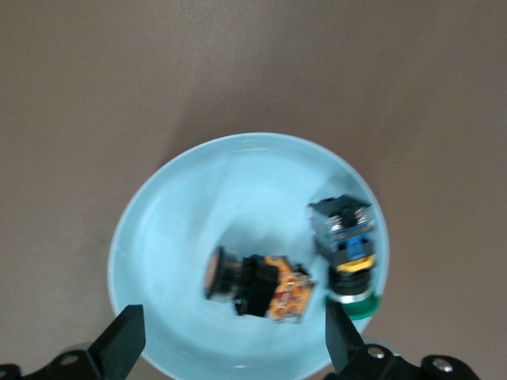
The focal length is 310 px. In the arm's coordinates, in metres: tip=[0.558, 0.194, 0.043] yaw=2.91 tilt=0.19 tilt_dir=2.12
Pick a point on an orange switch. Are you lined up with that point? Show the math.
Orange switch: pixel (257, 286)
Going straight down, the gripper lands at: (234, 288)
Error right in the image ≈ 0.015 m
Error up in the image ≈ -0.001 m
Image right, in the arm's axes = (cos(yaw), sin(yaw)) = (cos(2.91), sin(2.91)) = (-0.973, 0.230)
Image up, in the arm's axes = (-sin(yaw), cos(yaw)) = (-0.230, -0.973)
Move = error right × image right + error up × image up = 0.015 × (-0.973, 0.230) + (-0.001) × (-0.230, -0.973) = (-0.014, 0.004) m
New position = tip + move = (0.558, 0.194) + (-0.014, 0.004) = (0.544, 0.198) m
Length of the move = √((-0.014)² + 0.004²) = 0.015 m
Lined up (within 0.02 m)? 0.015 < 0.02, so yes
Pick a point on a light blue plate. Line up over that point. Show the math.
Light blue plate: pixel (159, 229)
Going straight down, the gripper lands at: (234, 288)
Error right in the image ≈ -0.046 m
Error up in the image ≈ 0.030 m
Image right, in the arm's axes = (cos(yaw), sin(yaw)) = (cos(2.91), sin(2.91)) = (-0.973, 0.230)
Image up, in the arm's axes = (-sin(yaw), cos(yaw)) = (-0.230, -0.973)
Move = error right × image right + error up × image up = -0.046 × (-0.973, 0.230) + 0.030 × (-0.230, -0.973) = (0.038, -0.040) m
New position = tip + move = (0.558, 0.194) + (0.038, -0.040) = (0.596, 0.154) m
Length of the move = √(0.038² + (-0.040)²) = 0.055 m
Lined up to begin with (within 0.02 m)? 0.055 ≥ 0.02, so no
